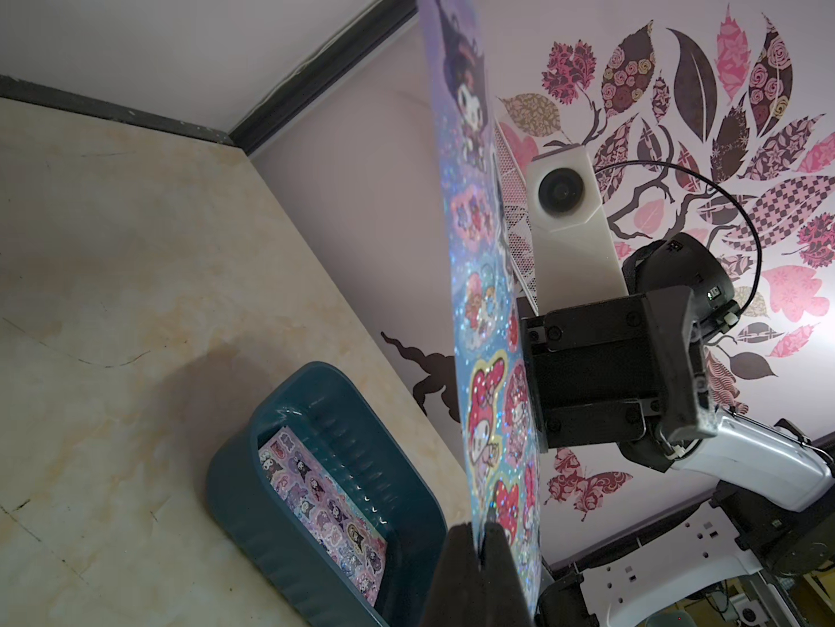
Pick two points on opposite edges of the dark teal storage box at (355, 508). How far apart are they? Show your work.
Physical span ≈ 17.2 cm
Opposite edges: (272, 583), (408, 461)
Apparent span = √((408 − 272)² + (583 − 461)²) = 183 px
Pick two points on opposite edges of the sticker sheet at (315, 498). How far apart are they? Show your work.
Physical span ≈ 17.3 cm
Opposite edges: (268, 442), (382, 576)
Apparent span = √((382 − 268)² + (576 − 442)²) = 176 px
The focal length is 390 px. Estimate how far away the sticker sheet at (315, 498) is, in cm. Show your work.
Depth = focal length × physical span ÷ apparent span = 390 × 17.3 ÷ 176 = 38.3 cm
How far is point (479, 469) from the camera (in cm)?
9.2
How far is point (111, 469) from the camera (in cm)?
24.2
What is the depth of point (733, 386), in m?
0.76
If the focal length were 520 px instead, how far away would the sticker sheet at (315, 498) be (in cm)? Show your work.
Depth = focal length × physical span ÷ apparent span = 520 × 17.3 ÷ 176 = 51.1 cm
